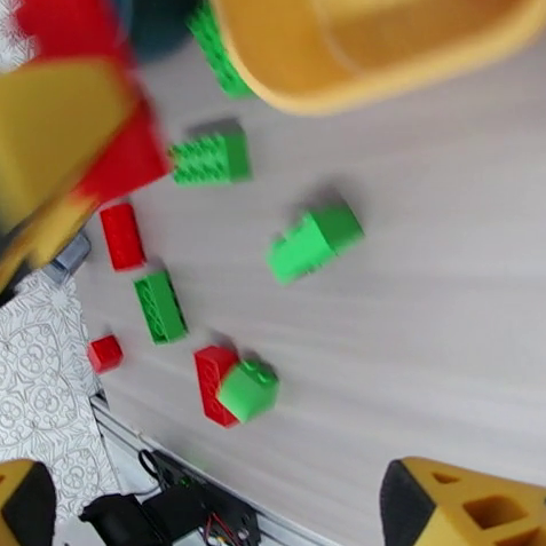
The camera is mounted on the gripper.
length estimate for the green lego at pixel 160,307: 6.2cm.
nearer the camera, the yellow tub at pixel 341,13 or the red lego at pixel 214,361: The yellow tub.
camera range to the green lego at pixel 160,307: 42.1cm.
